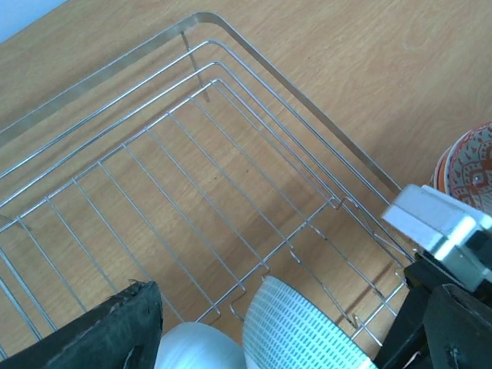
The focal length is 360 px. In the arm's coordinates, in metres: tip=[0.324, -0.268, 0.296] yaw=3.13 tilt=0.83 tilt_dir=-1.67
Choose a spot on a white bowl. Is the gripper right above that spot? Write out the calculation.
White bowl: at (305, 354)
Where the gripper would land: (278, 309)
Offset right in the picture ≈ 0.013 m
Offset up in the picture ≈ -0.020 m
Picture right, in the arm's axes = (cos(yaw), sin(yaw)) = (cos(3.13), sin(3.13)) = (-1.000, 0.012)
Picture up, in the arm's axes = (-sin(yaw), cos(yaw)) = (-0.012, -1.000)
Move = offset right × picture right + offset up × picture up = 0.013 × (-1.000, 0.012) + (-0.020) × (-0.012, -1.000) = (-0.013, 0.020) m
New position = tip + move = (0.324, -0.268) + (-0.013, 0.020) = (0.311, -0.248) m
Distance to move = √((-0.013)² + 0.020²) = 0.024 m
Lined up (within 0.02 m)? 0.024 ≥ 0.02, so no
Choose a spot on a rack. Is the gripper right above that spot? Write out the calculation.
Rack: at (192, 174)
Where the gripper would land: (278, 309)
Offset right in the picture ≈ -0.090 m
Offset up in the picture ≈ 0.143 m
Picture right, in the arm's axes = (cos(yaw), sin(yaw)) = (cos(3.13), sin(3.13)) = (-1.000, 0.012)
Picture up, in the arm's axes = (-sin(yaw), cos(yaw)) = (-0.012, -1.000)
Move = offset right × picture right + offset up × picture up = -0.090 × (-1.000, 0.012) + 0.143 × (-0.012, -1.000) = (0.088, -0.144) m
New position = tip + move = (0.324, -0.268) + (0.088, -0.144) = (0.412, -0.412) m
Distance to move = √(0.088² + (-0.144)²) = 0.169 m
Lined up (within 0.02 m)? 0.169 ≥ 0.02, so no
